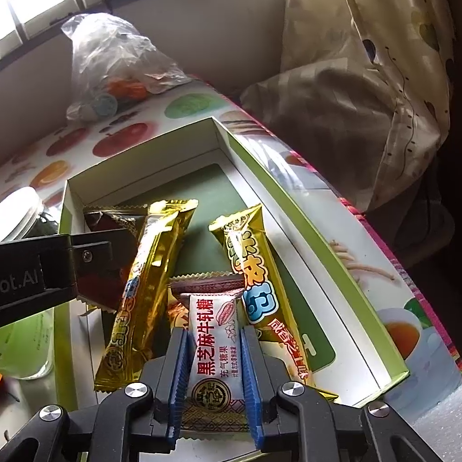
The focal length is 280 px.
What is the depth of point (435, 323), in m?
0.120
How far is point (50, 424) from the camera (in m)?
0.059
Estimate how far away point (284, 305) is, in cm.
12.5
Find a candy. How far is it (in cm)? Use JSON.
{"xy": [126, 354], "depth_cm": 13.2}
